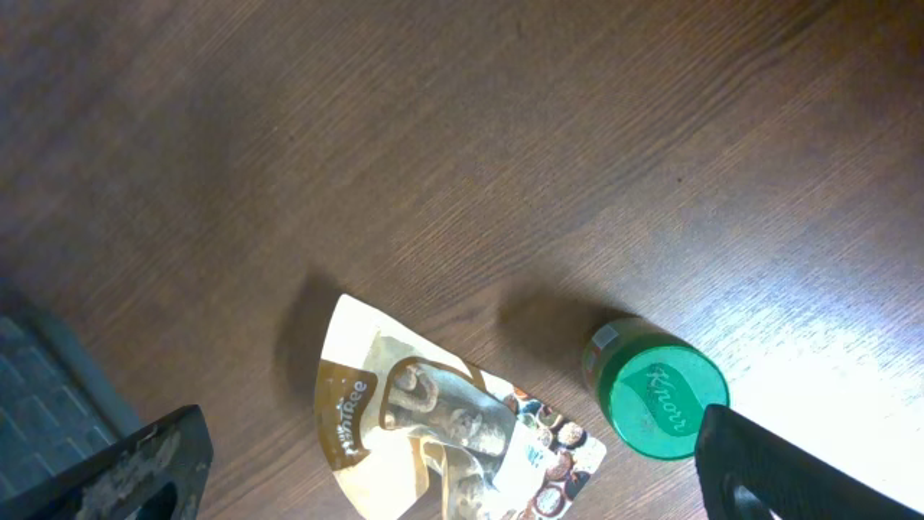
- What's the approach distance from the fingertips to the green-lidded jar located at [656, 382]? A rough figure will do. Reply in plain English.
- 13 cm or so.
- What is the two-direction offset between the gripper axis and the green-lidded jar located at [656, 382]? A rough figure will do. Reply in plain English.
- It's 11 cm right and 10 cm down in the gripper's frame.
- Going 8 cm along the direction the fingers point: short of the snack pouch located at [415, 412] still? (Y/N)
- Y
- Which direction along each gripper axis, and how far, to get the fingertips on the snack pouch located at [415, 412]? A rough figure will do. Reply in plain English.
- In the end effector's own frame, reaching the snack pouch located at [415, 412] takes a move of 3 cm left, 15 cm down and 17 cm forward.
